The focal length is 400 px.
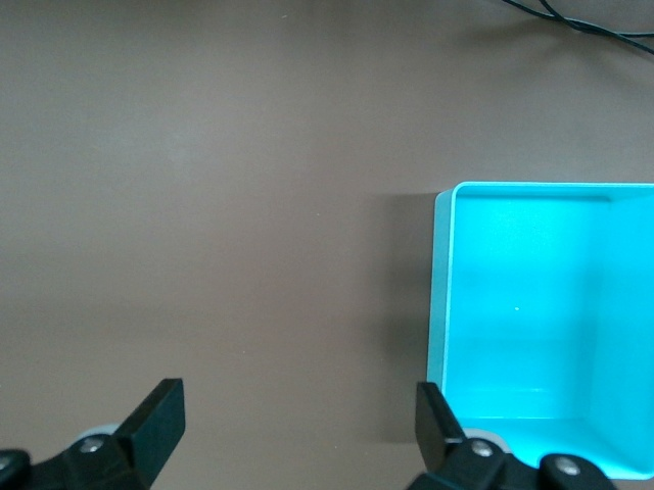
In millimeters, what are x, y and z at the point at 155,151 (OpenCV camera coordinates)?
(-218, -119, 493)

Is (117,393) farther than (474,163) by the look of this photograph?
Yes

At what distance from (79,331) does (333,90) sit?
45.7 centimetres

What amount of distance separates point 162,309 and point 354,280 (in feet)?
0.832

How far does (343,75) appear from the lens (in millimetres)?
481

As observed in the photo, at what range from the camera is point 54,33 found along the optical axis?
477 mm

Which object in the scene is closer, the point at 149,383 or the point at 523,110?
the point at 523,110

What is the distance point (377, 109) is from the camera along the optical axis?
48.6cm

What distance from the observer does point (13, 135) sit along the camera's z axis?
0.491 m

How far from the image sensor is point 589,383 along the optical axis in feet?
1.720

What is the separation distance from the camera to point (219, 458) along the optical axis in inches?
21.37

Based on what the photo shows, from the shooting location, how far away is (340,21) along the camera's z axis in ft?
1.554

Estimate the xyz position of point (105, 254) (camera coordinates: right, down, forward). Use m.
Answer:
(-0.290, 0.010, 0.509)

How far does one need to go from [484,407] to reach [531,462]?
9.5 cm

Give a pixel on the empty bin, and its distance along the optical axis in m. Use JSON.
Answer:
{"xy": [542, 317], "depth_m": 0.515}

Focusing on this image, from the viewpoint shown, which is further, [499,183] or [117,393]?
[117,393]

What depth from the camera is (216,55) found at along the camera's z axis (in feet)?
1.571

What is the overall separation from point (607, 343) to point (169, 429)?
552mm
